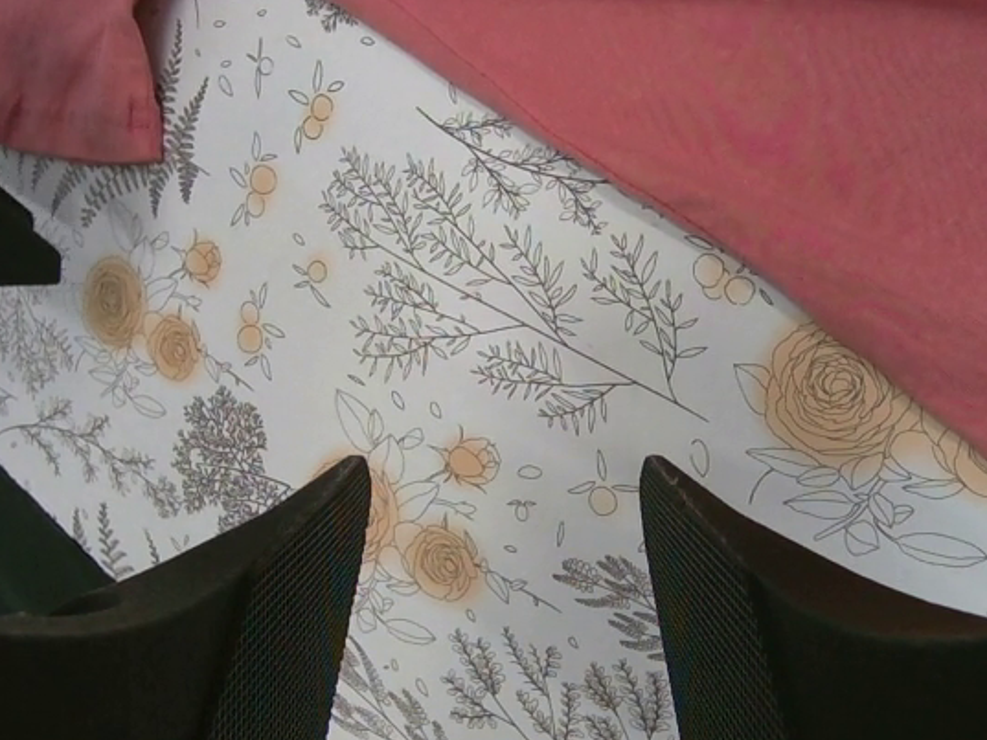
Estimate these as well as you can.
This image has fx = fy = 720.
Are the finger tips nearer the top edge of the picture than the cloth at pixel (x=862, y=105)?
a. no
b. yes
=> a. no
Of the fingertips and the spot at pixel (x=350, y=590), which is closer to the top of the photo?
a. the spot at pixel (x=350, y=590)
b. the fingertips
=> b. the fingertips
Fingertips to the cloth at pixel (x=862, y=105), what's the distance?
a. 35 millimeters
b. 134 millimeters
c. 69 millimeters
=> b. 134 millimeters
